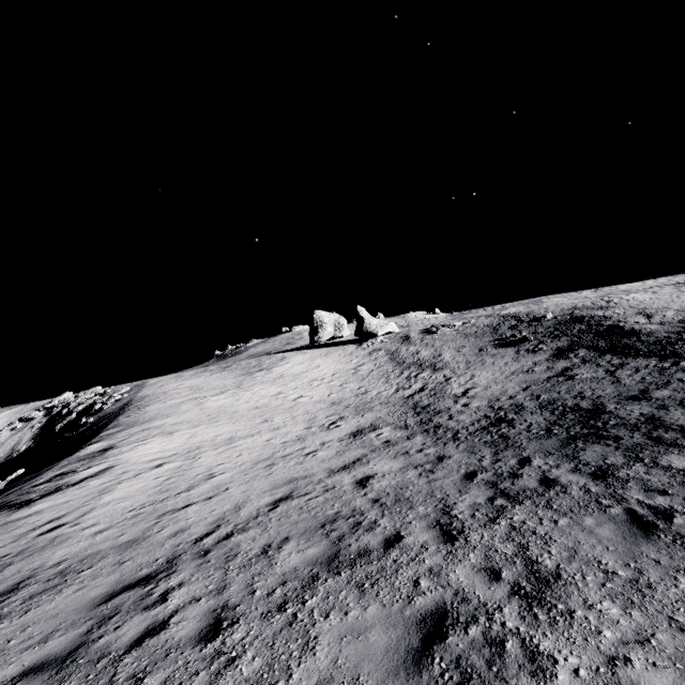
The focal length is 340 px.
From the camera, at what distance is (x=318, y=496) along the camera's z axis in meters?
9.90

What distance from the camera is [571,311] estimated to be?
131 ft

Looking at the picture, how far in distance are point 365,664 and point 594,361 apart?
2587 centimetres

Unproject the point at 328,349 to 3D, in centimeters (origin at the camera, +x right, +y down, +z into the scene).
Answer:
(-232, 112, 5503)

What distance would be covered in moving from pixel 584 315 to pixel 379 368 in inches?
896

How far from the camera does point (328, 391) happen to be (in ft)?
110

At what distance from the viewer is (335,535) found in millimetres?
7191

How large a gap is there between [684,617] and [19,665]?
859 centimetres

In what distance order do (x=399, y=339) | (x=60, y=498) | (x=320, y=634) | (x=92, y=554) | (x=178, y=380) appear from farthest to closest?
(x=399, y=339), (x=178, y=380), (x=60, y=498), (x=92, y=554), (x=320, y=634)

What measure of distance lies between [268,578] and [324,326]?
2341 inches

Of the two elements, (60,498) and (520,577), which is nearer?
(520,577)

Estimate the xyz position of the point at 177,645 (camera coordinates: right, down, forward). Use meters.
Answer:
(-2.28, 4.18, 4.72)

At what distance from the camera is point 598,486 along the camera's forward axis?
23.8ft

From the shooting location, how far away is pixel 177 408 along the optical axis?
101 ft

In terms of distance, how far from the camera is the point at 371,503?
8695 millimetres

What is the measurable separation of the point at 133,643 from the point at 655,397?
1769 centimetres

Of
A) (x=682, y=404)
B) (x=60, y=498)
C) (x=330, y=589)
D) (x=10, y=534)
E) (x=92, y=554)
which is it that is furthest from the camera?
(x=60, y=498)

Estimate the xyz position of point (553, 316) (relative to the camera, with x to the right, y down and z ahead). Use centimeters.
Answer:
(2496, -310, 4044)

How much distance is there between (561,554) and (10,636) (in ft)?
29.4

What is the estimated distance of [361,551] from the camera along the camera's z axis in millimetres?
6344

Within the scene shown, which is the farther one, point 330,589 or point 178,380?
point 178,380

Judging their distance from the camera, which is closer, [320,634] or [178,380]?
[320,634]

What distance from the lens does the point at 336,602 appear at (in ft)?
16.5
